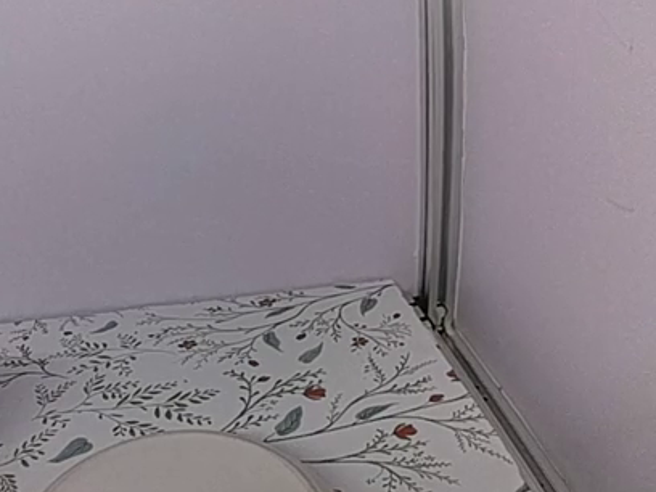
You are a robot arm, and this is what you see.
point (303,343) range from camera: 44.2 centimeters
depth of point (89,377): 40.1 centimeters
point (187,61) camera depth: 44.1 centimeters
